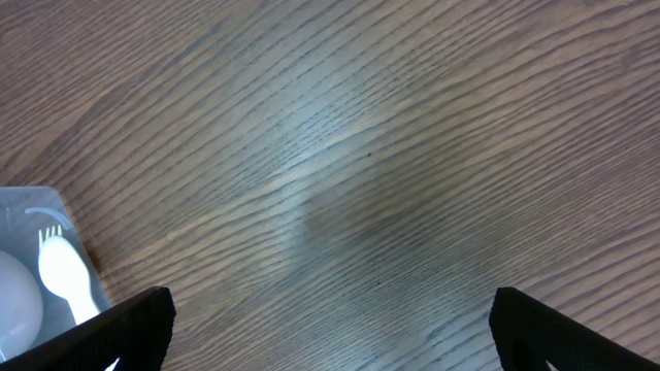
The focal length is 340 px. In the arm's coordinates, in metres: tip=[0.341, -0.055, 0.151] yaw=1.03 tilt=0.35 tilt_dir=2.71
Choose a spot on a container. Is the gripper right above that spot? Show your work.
Container: pixel (30, 206)
Going straight down, the gripper lands at: (336, 214)
Gap right in the picture ≈ -0.248 m
Gap up in the picture ≈ 0.003 m
Picture right, in the arm's axes = (cos(yaw), sin(yaw)) = (cos(1.03), sin(1.03)) = (0.515, 0.857)
Picture up, in the arm's axes = (-sin(yaw), cos(yaw)) = (-0.857, 0.515)
Move = gap right · picture right + gap up · picture up = -0.248 · (0.515, 0.857) + 0.003 · (-0.857, 0.515) = (-0.130, -0.211) m
Goal = tip + move = (0.341, -0.055) + (-0.130, -0.211) = (0.211, -0.266) m
Length of the move = √((-0.130)² + (-0.211)²) = 0.248 m
Lined up (within 0.02 m)? 0.248 ≥ 0.02, so no
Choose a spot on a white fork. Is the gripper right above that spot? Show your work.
White fork: pixel (67, 273)
Going straight down, the gripper lands at: (336, 214)
Gap right in the picture ≈ -0.206 m
Gap up in the picture ≈ -0.047 m
Picture right, in the arm's axes = (cos(yaw), sin(yaw)) = (cos(1.03), sin(1.03)) = (0.515, 0.857)
Picture up, in the arm's axes = (-sin(yaw), cos(yaw)) = (-0.857, 0.515)
Move = gap right · picture right + gap up · picture up = -0.206 · (0.515, 0.857) + (-0.047) · (-0.857, 0.515) = (-0.066, -0.201) m
Goal = tip + move = (0.341, -0.055) + (-0.066, -0.201) = (0.275, -0.256) m
Length of the move = √((-0.066)² + (-0.201)²) = 0.212 m
Lined up (within 0.02 m)? 0.212 ≥ 0.02, so no
